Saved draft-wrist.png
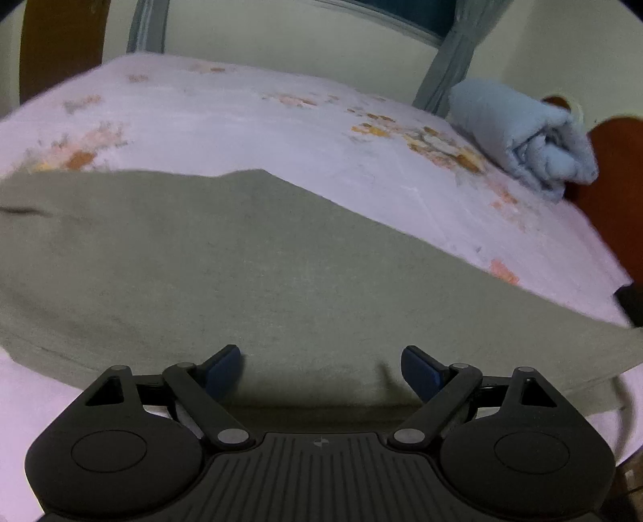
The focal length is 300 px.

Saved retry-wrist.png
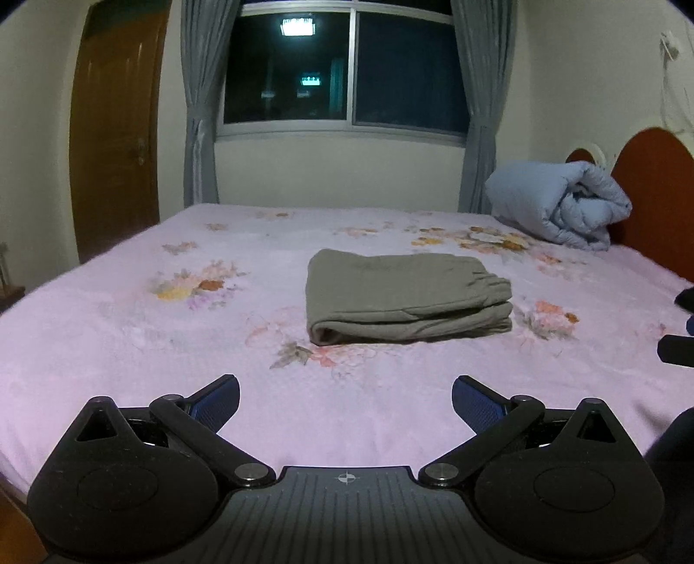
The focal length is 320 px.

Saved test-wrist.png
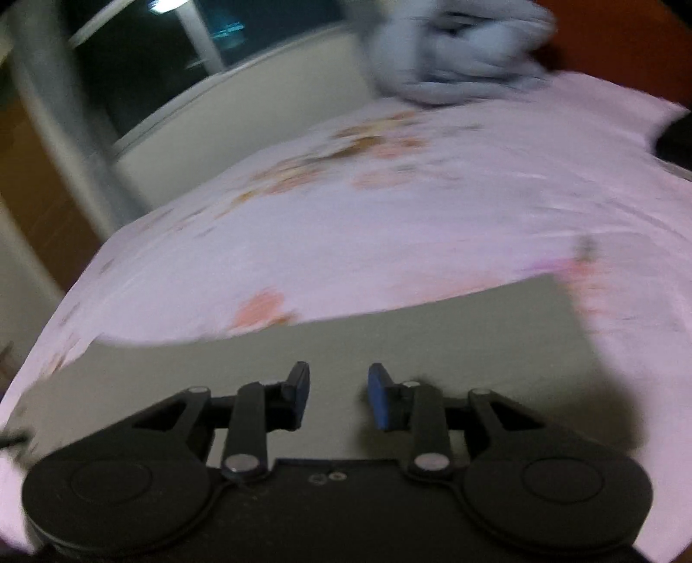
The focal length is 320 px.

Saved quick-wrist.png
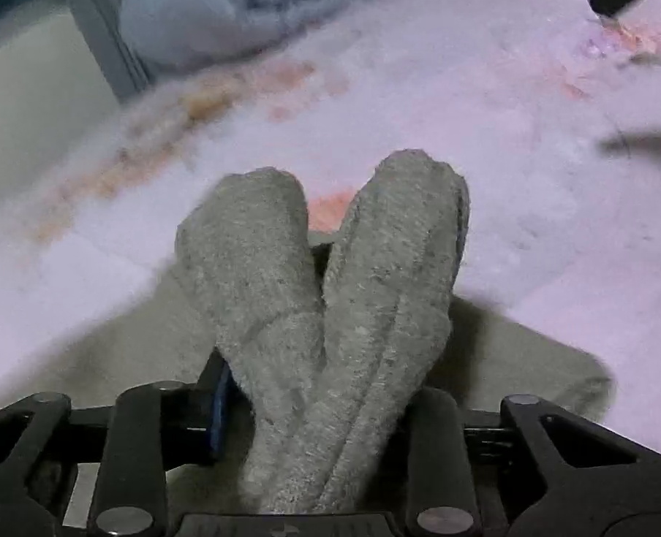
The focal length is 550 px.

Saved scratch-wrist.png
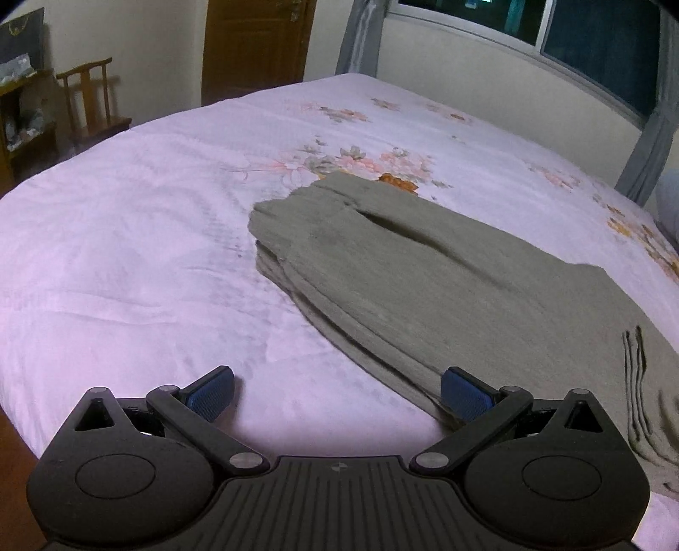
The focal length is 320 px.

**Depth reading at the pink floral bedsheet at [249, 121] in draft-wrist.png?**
46.9 centimetres

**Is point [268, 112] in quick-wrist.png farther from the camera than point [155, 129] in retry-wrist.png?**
nope

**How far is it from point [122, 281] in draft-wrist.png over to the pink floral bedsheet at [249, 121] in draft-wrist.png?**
40.4 centimetres

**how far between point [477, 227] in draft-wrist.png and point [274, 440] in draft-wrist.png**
47.1 centimetres

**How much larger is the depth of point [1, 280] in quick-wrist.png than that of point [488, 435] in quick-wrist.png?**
55.2 centimetres

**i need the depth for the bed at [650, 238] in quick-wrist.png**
21.8 centimetres

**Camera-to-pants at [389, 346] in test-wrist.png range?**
21.9 centimetres

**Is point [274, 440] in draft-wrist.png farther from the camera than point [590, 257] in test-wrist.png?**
nope

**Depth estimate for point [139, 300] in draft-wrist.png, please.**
18.0 centimetres

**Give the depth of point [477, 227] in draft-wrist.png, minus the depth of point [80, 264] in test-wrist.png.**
-135.7 centimetres

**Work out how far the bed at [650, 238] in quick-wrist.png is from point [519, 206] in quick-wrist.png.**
8.0 centimetres

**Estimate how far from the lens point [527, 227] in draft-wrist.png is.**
54.6 centimetres

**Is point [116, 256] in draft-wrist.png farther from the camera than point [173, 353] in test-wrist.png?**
nope

